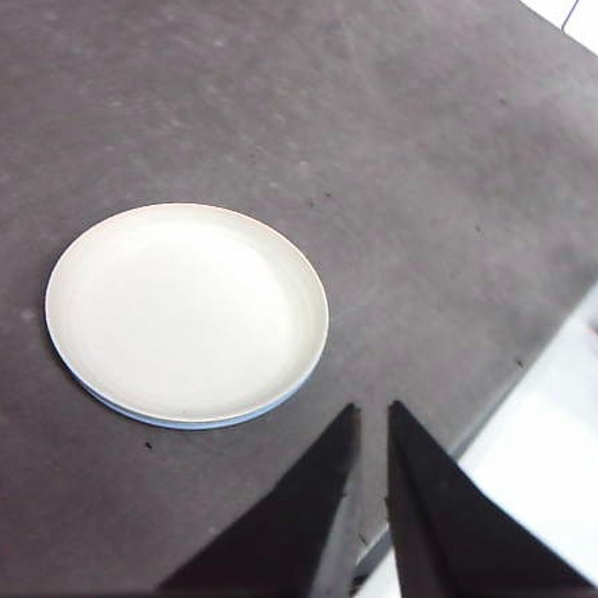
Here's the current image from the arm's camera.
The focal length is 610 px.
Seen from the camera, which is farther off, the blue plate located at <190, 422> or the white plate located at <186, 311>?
white plate
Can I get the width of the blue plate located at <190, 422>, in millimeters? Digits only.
211
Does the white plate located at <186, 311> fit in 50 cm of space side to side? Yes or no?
Yes
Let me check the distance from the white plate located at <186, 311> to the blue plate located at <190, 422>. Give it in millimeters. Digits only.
100
